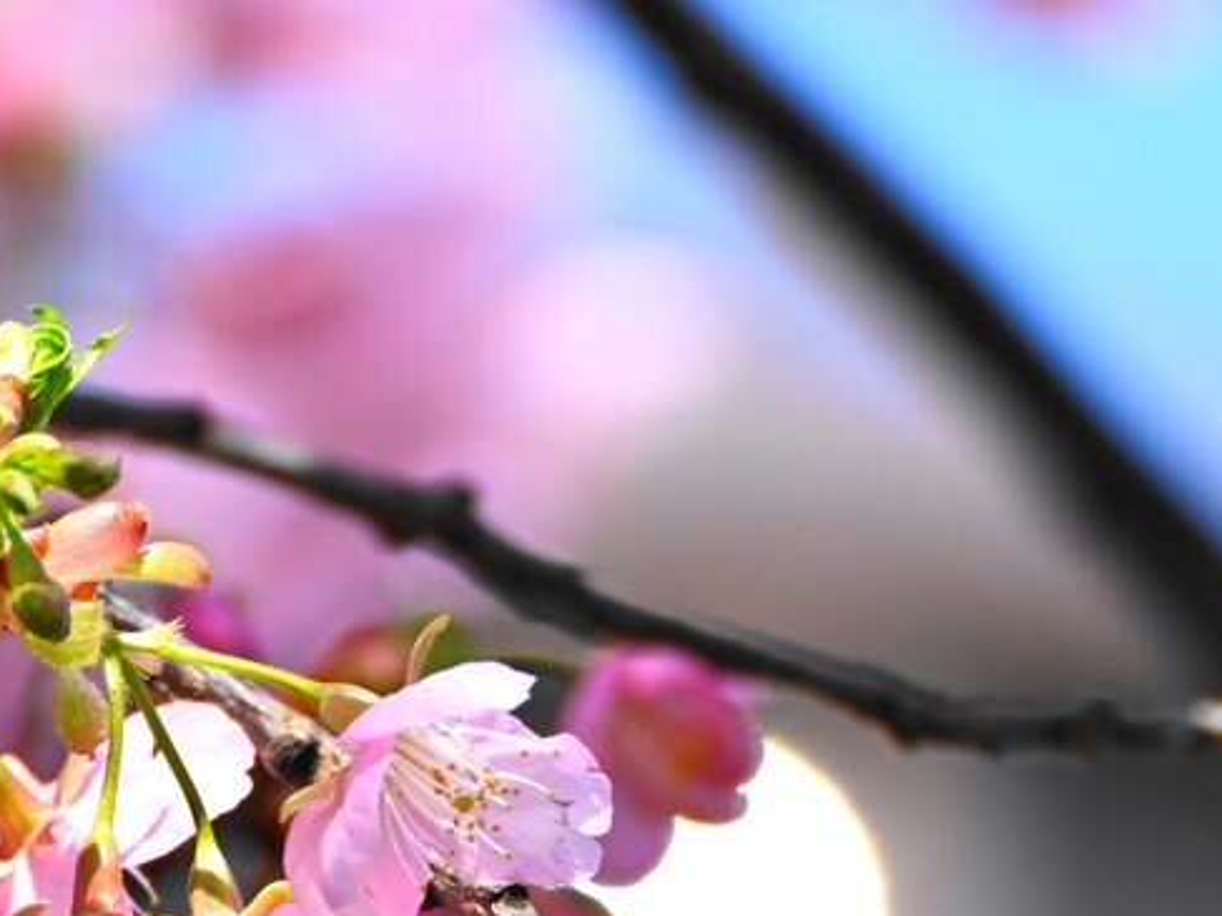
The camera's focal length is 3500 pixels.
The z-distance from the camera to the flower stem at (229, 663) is 28 centimetres.
